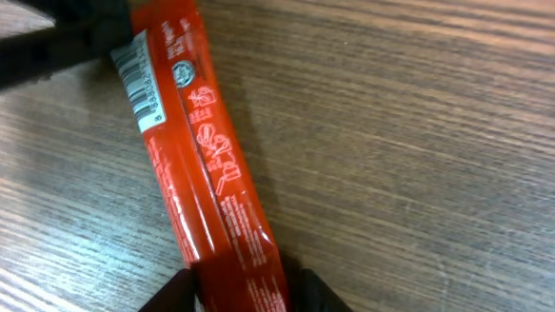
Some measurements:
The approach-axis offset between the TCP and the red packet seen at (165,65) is 25 mm.
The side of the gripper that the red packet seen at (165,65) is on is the left.
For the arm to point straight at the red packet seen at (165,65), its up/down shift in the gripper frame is 61 mm up.
